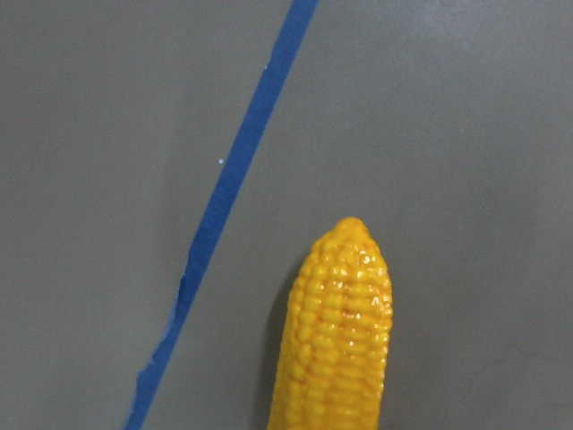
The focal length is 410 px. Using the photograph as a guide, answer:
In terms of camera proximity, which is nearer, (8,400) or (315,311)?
(315,311)

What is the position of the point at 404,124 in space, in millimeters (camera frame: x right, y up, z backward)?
(50, 38, -175)

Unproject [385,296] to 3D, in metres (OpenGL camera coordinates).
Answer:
(0.035, -0.029, -0.145)

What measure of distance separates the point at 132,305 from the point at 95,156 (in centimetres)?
6.7

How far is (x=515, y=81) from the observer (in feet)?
0.570

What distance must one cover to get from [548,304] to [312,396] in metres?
0.113

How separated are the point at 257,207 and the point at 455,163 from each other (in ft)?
0.283

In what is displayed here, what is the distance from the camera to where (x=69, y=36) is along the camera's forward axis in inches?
6.93

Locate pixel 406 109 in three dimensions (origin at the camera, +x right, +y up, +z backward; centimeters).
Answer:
(5.1, 4.4, -17.5)

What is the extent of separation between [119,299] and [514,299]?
17.1 cm

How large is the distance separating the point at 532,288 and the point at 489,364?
38mm

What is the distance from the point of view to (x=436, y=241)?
17.7 cm

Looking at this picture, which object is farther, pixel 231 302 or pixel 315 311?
pixel 231 302

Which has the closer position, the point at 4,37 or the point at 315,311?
the point at 315,311

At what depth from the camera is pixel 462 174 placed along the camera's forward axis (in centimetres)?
17.6

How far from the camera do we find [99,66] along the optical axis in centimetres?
17.6

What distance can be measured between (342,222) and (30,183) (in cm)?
13.5

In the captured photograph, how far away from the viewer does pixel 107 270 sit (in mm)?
180

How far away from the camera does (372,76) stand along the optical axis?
174 millimetres

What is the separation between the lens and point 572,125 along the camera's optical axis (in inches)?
6.86

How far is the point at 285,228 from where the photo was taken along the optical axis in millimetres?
178
